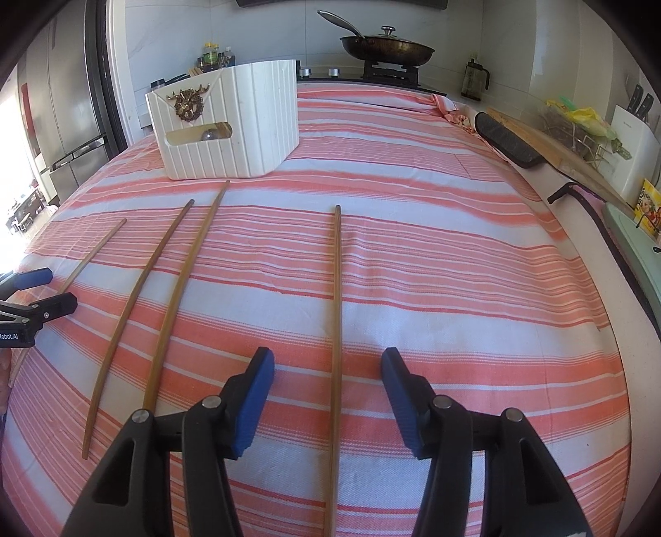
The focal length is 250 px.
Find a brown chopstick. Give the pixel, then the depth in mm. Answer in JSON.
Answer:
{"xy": [336, 313], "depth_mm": 141}

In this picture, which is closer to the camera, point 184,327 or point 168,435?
point 168,435

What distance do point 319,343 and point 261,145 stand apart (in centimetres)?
20.5

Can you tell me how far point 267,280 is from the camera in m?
0.156

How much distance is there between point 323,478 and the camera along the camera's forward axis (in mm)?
86

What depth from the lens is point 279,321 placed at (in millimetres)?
138

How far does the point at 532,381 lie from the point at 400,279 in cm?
10.9

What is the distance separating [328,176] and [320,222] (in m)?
0.079

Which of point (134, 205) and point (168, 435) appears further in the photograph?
point (134, 205)

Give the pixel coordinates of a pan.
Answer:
(386,47)

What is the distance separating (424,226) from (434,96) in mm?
505

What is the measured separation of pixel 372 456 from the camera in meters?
0.092

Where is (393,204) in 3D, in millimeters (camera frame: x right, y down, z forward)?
(59, -71, 208)

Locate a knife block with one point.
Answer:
(632, 136)

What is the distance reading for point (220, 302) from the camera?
145 millimetres

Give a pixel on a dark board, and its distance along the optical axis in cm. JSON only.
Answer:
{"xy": [508, 140], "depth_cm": 28.2}

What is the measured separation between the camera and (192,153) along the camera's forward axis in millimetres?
228

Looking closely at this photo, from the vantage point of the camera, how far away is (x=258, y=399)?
90 mm

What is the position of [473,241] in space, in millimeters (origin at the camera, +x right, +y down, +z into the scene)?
(120, -36, 180)

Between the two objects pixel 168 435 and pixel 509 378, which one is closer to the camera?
pixel 168 435

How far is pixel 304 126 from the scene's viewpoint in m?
0.363
